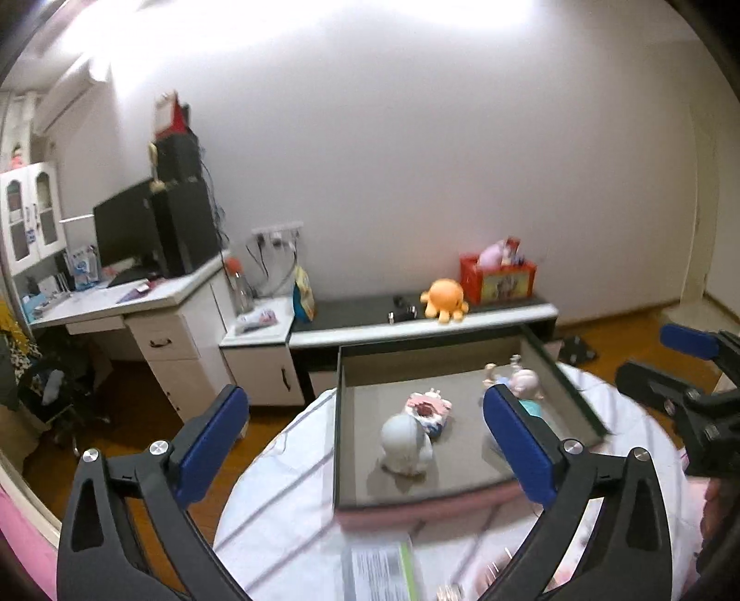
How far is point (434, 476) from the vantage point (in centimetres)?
24.8

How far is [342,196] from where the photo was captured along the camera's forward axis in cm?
118.6

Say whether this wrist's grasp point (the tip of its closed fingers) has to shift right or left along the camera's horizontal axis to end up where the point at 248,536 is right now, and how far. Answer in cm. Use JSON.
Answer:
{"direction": "left", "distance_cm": 11.1}

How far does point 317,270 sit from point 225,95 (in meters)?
0.989

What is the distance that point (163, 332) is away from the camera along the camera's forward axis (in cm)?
83.0

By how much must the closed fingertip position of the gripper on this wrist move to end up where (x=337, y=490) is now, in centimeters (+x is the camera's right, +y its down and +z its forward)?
(-2.1, 12.0, 7.0)

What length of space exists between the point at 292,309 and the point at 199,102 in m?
1.132

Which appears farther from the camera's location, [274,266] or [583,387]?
[274,266]

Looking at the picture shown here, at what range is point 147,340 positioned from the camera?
0.844m

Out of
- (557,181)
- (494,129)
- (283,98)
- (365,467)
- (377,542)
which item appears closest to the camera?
(377,542)

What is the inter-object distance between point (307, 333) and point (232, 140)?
3.077 feet

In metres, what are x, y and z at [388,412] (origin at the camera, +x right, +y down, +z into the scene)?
(0.032, 0.135, 0.339)

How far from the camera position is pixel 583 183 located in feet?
3.757

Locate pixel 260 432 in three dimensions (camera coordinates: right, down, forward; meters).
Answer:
(-0.464, 0.583, 1.142)

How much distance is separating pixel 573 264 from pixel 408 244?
3.456ft

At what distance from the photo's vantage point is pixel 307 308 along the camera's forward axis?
120.8 cm

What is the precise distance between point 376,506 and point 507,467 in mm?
152

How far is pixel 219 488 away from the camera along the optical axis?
86.1 centimetres

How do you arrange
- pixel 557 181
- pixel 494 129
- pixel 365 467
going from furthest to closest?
pixel 557 181 > pixel 494 129 > pixel 365 467

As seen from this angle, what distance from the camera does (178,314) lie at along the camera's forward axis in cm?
80.8

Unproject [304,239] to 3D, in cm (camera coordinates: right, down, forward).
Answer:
(-26.6, -29.7, 126.0)

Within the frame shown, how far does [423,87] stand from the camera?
0.972 meters

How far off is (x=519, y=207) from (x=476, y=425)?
1291mm

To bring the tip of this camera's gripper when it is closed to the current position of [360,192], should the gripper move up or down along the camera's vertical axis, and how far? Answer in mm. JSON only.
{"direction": "up", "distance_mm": 524}

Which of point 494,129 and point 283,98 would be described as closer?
point 283,98

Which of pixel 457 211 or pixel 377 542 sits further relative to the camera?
pixel 457 211

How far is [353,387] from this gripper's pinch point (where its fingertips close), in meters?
0.269
